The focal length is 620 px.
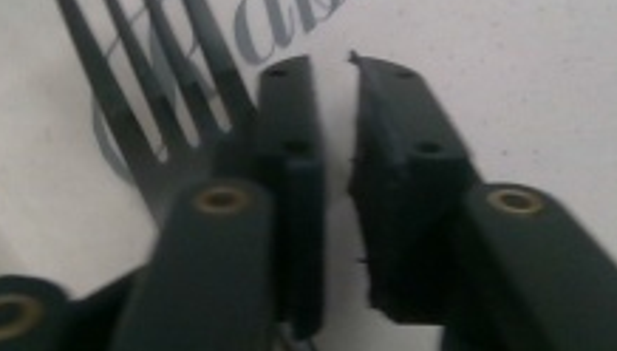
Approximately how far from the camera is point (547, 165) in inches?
4.70

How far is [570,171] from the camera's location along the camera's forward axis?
0.120 m

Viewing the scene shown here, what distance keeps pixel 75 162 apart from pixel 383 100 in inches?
2.09

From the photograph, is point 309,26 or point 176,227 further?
point 309,26

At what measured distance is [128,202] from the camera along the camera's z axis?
105 mm

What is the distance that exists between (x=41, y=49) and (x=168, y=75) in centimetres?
2.2

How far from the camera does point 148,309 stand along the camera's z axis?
0.060 m

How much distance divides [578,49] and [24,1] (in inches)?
4.11

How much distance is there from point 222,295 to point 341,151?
0.047m

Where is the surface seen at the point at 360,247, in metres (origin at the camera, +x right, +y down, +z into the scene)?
(0.009, 0.012, 0.105)

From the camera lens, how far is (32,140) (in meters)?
0.103

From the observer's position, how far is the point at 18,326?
0.061 meters

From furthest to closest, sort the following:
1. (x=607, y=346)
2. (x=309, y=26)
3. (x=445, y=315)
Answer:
(x=309, y=26) → (x=445, y=315) → (x=607, y=346)

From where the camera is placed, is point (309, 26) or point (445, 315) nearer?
point (445, 315)

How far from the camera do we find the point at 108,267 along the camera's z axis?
10.3 centimetres

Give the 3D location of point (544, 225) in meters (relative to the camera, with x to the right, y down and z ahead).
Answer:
(0.029, 0.006, 0.076)

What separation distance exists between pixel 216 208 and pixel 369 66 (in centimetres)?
4.4

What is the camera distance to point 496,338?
7.2 cm

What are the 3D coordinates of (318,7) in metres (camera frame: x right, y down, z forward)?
(0.002, -0.031, 0.114)

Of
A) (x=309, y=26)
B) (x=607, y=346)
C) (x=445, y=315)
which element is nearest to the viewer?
(x=607, y=346)

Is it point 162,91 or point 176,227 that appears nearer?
point 176,227

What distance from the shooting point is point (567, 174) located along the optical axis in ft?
0.393

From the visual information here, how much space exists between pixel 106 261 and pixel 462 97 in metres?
0.071
